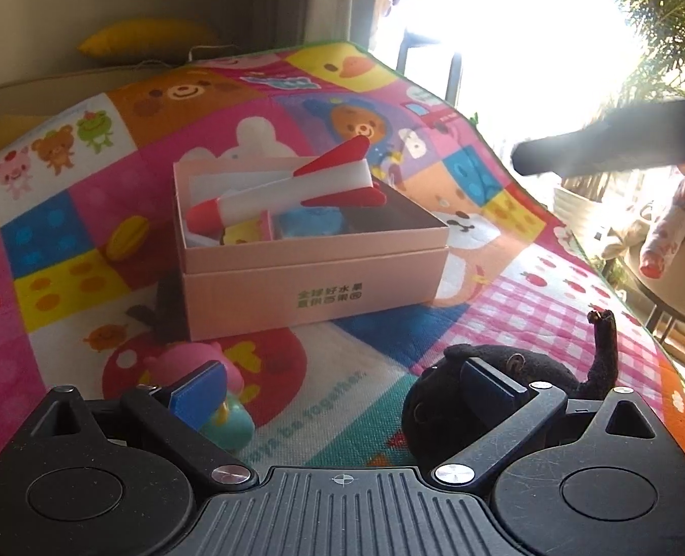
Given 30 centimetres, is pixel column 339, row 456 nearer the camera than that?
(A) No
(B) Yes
B
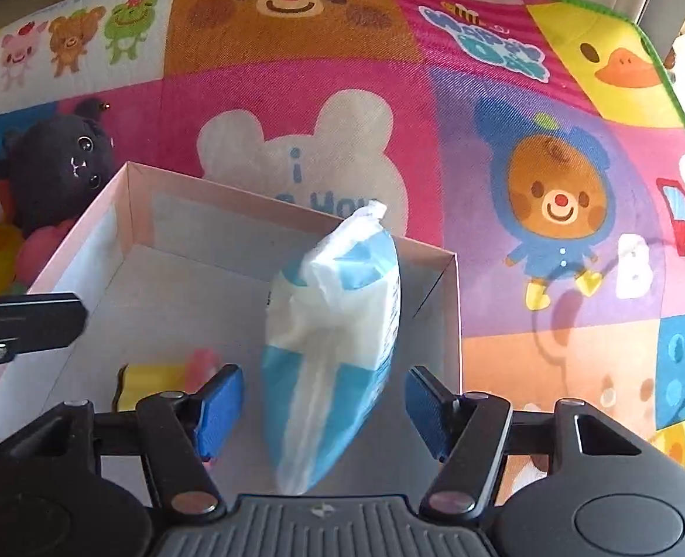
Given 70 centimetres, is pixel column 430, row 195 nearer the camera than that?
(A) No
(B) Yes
B
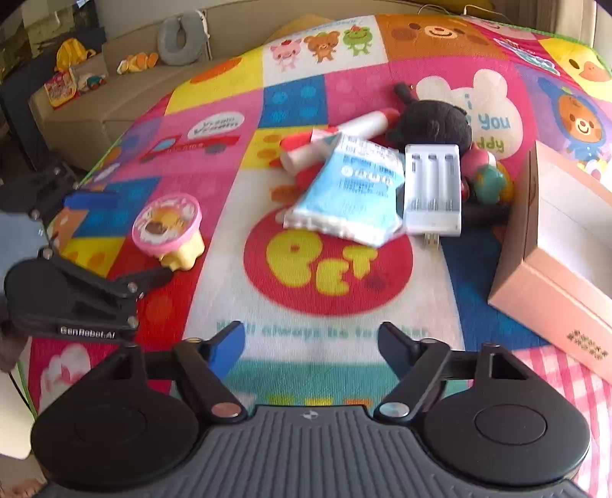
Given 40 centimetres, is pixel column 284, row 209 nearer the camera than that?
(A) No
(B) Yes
B
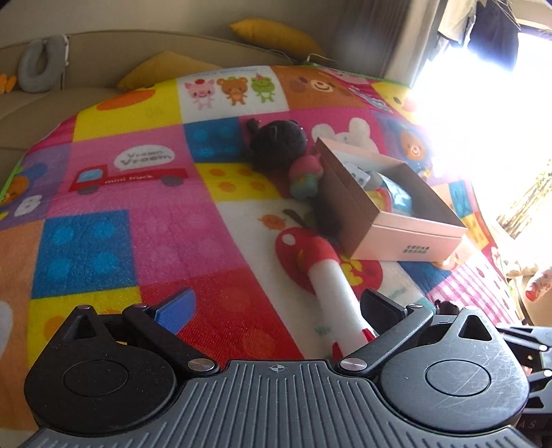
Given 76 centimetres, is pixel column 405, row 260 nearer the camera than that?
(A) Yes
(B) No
A
